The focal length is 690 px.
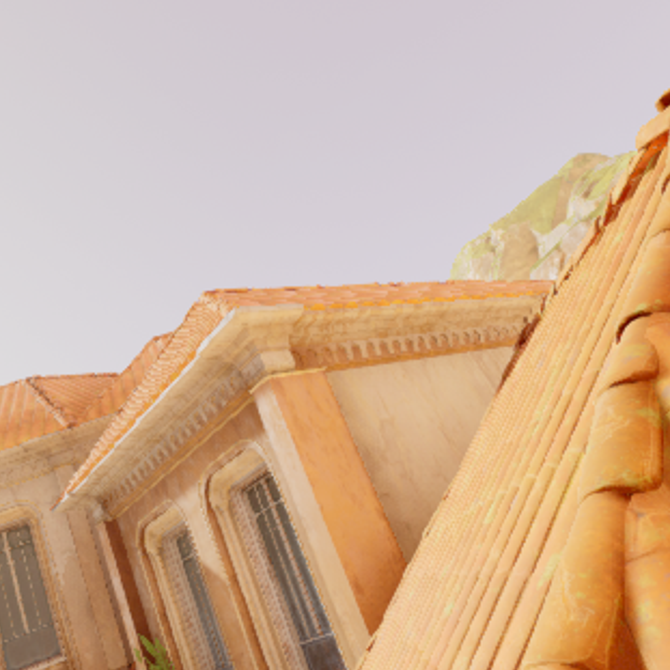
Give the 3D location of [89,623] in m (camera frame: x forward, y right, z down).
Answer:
(12.04, -4.50, 5.30)

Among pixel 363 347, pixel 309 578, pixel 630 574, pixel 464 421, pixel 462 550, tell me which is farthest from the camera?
pixel 464 421

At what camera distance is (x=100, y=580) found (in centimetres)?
1226

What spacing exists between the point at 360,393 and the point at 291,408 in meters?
1.22

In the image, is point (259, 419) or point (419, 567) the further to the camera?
point (259, 419)

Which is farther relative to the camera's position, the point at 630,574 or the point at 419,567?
the point at 419,567

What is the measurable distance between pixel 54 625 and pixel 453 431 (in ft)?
28.2

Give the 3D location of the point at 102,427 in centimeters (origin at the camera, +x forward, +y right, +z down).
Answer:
(1319, -462, 187)

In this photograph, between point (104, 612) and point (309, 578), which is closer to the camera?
point (309, 578)

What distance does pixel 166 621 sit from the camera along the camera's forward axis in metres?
9.86

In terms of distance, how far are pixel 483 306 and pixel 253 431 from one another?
394 centimetres

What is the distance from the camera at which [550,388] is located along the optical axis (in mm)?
3166

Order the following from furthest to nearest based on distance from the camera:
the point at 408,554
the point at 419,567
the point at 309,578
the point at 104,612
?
1. the point at 104,612
2. the point at 309,578
3. the point at 408,554
4. the point at 419,567

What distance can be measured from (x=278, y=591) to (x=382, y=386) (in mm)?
2836

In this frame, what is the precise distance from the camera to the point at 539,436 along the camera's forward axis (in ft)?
9.26

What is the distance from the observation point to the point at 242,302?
825 cm

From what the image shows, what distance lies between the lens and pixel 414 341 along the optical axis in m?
9.18

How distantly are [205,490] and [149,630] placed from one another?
3115 millimetres

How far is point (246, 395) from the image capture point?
305 inches

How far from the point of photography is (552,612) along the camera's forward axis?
1.32 meters

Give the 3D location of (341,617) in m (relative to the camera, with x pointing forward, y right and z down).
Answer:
(6.69, 0.04, 2.79)

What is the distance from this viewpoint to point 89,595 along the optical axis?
39.8 ft

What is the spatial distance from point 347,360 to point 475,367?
2369 millimetres
